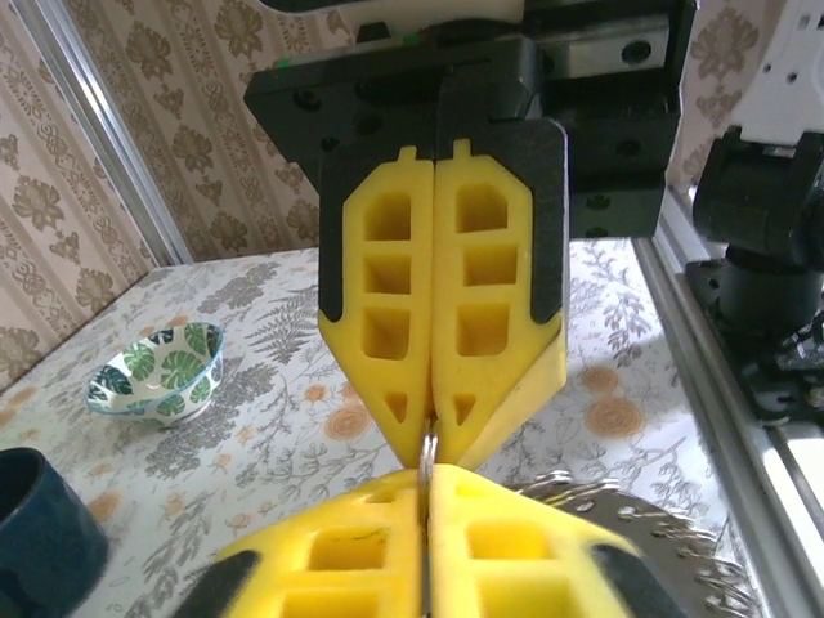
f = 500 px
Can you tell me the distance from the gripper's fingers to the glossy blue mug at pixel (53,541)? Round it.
about 13 inches

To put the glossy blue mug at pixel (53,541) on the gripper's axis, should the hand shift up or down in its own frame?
down

